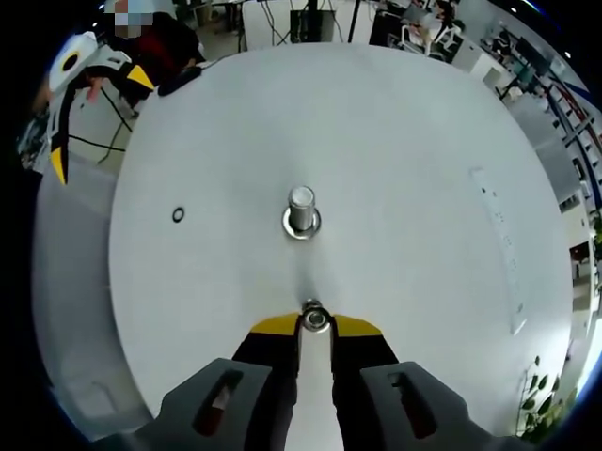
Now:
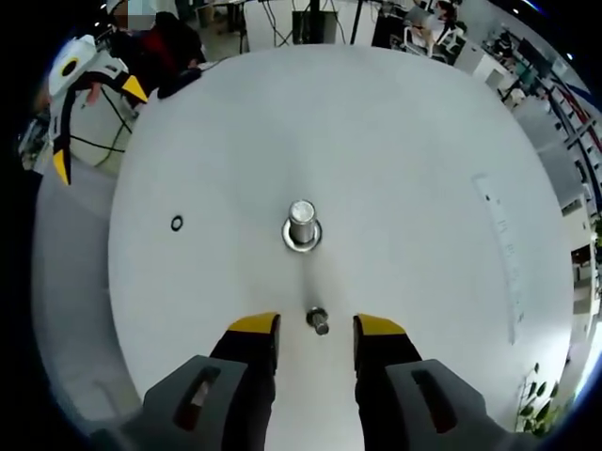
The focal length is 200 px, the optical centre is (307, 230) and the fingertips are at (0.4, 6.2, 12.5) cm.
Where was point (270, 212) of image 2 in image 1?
[269, 201]
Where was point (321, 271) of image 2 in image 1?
[319, 259]
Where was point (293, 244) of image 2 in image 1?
[292, 232]
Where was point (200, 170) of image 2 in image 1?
[201, 163]
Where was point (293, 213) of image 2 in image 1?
[294, 198]
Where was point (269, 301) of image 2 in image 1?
[268, 293]
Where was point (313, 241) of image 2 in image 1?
[312, 228]
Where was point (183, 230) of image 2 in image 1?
[184, 221]
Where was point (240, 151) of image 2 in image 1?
[239, 144]
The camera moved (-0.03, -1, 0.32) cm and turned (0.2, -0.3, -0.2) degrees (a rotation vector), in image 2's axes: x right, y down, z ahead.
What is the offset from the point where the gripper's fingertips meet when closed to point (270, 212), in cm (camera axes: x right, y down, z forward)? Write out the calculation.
In image 1: (269, 201)
Lens distortion: small
With the camera's turn undone = (269, 201) rotated by (-0.2, 0.3, 0.2) degrees = (270, 202)
Disparity in y = 202 - 212 = -10 px
Pixels from centre = 202 - 230 = -28 px
Depth = (focal length × move down - pixels from centre × move ahead) / disparity = (200 × (-1) - (-28) × 0.32) / (-10) = (-200 - (-8.96)) / (-10) = -191.04 / (-10) = 19.1 cm
Right of the camera = (x - centre x) × depth / focal length = (270 - 307) × 19.1 / 200 = -3.5 cm
Down from the camera = (y - centre y) × depth / focal length = (212 - 230) × 19.1 / 200 = -1.7 cm
Offset = (right, down, depth) - fingertips = (-3.5, -1.7, 19.1) - (0.4, 6.2, 12.5) = (-3.9, -7.9, 6.6) cm
Would the fingertips close on that exact spot? no
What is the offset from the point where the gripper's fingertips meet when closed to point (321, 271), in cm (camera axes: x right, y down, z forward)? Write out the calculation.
In image 1: (319, 259)
Lens distortion: small
With the camera's turn undone = (319, 259) rotated by (-0.2, 0.3, 0.2) degrees = (320, 260)
Disparity in y = 260 - 271 = -11 px
Pixels from centre = 260 - 230 = 30 px
Depth = (focal length × move down - pixels from centre × move ahead) / disparity = (200 × (-1) - 30 × 0.32) / (-11) = (-200 - 9.6) / (-11) = -209.6 / (-11) = 19.1 cm
Right of the camera = (x - centre x) × depth / focal length = (321 - 307) × 19.1 / 200 = 1.3 cm
Down from the camera = (y - centre y) × depth / focal length = (271 - 230) × 19.1 / 200 = 3.9 cm
Offset = (right, down, depth) - fingertips = (1.3, 3.9, 19.1) - (0.4, 6.2, 12.5) = (0.9, -2.3, 6.6) cm
Would the fingertips close on that exact spot? no
